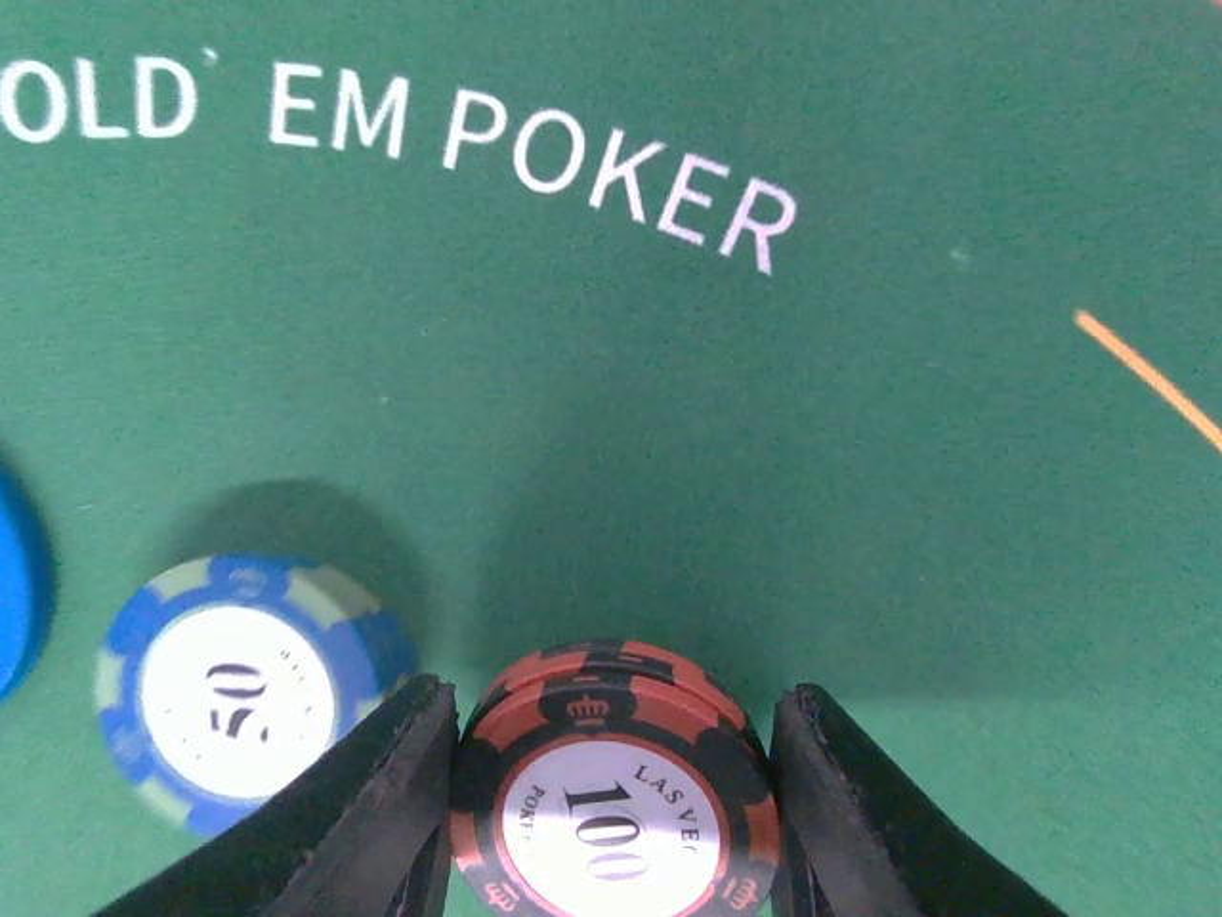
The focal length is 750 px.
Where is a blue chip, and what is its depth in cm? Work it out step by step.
Location: (239, 663)
Opposite edges: (119, 767), (344, 575)
Size in the image = √((344 - 119)² + (767 - 575)²) = 296 px
True size ≈ 4.0 cm
Depth = focal length × true size / size in the image = 750 × 4.0 / 296 = 10.1 cm
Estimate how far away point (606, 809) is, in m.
0.083
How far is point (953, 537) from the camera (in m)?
0.099
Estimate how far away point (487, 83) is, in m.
0.096
